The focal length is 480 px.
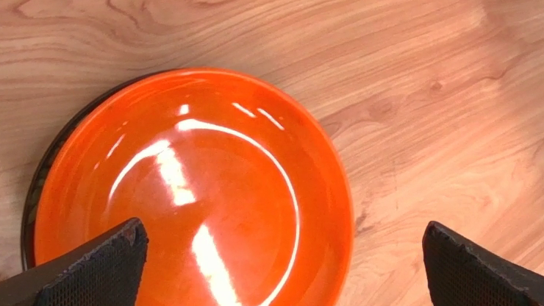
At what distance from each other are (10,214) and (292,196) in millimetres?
134

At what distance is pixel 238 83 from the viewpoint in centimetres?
23.1

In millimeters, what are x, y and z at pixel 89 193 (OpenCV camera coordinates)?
(-79, 17, 207)

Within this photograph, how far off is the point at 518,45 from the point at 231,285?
28.0 centimetres

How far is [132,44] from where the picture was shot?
0.241 metres

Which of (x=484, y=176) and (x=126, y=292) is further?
(x=484, y=176)

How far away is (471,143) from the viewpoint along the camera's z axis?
33.1cm

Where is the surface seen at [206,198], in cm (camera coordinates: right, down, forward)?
(-3.2, 2.3, 23.7)

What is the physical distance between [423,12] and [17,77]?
0.807ft

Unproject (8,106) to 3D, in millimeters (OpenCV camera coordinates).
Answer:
(-118, -21, 217)

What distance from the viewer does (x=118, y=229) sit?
13.2 cm

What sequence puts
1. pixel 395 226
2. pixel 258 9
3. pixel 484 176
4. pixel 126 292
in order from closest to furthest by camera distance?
pixel 126 292 < pixel 258 9 < pixel 395 226 < pixel 484 176

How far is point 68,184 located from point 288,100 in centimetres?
10.9

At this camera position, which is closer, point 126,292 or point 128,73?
point 126,292

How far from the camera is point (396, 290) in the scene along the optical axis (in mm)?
298

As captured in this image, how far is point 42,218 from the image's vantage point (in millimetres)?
188

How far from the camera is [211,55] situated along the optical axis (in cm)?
25.8

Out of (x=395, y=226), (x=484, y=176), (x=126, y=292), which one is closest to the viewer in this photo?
(x=126, y=292)

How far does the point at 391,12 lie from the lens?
30.8cm

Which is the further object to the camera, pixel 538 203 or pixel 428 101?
pixel 538 203

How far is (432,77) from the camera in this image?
0.319 metres

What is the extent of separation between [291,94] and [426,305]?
165 millimetres
